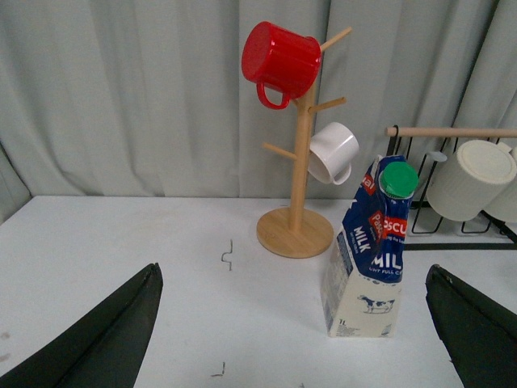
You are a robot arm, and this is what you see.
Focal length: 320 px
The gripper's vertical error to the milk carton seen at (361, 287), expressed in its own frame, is 16.1 cm down.
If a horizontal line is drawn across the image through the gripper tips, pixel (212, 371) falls below it.
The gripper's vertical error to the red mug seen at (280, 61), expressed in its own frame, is 2.5 cm up.
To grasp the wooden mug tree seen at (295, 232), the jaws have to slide right.
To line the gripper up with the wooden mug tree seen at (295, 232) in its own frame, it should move 5.1 cm right and 23.6 cm down.
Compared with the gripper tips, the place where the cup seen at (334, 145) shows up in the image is higher.
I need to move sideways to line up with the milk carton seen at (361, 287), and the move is 9.2 cm right.
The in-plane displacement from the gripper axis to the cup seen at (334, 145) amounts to 10.1 cm right and 9.5 cm down.
